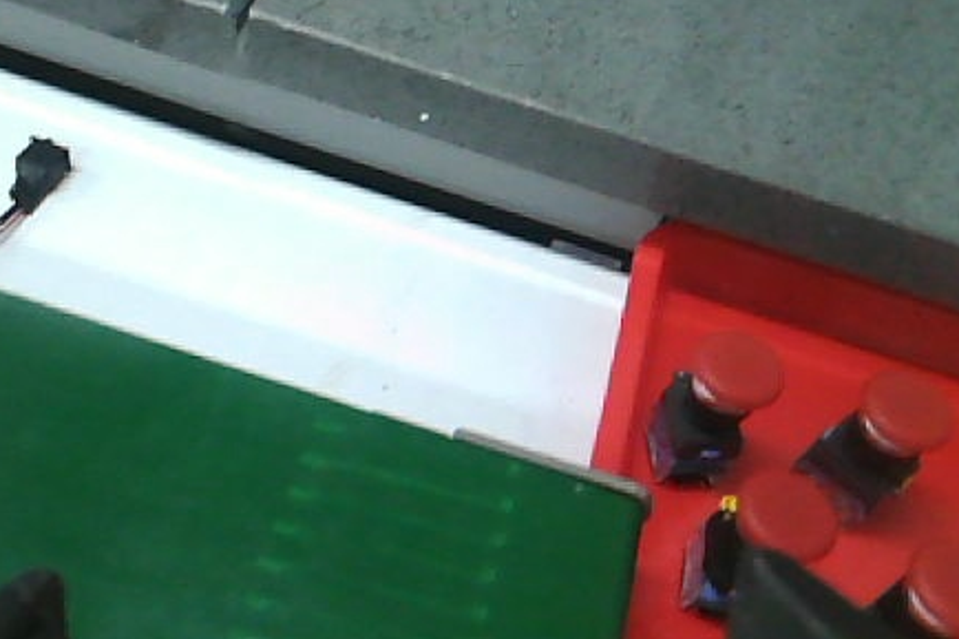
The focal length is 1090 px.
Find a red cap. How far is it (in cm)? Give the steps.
Location: (785, 514)
Opposite edges: (738, 496), (836, 531)
Size in pixels = sqrt((836 - 738)^2 + (531 - 496)^2) = 104 px
Actual size ≈ 3.7 cm
Depth = focal length * actual size / size in pixels = 1090 * 3.7 / 104 = 38.8 cm
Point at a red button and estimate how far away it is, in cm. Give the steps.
Location: (909, 414)
Opposite edges: (884, 372), (928, 449)
Size in pixels = sqrt((928 - 884)^2 + (449 - 372)^2) = 89 px
Actual size ≈ 3.5 cm
Depth = focal length * actual size / size in pixels = 1090 * 3.5 / 89 = 42.9 cm
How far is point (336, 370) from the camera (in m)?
0.508
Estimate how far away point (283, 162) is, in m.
0.584
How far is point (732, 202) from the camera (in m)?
0.502
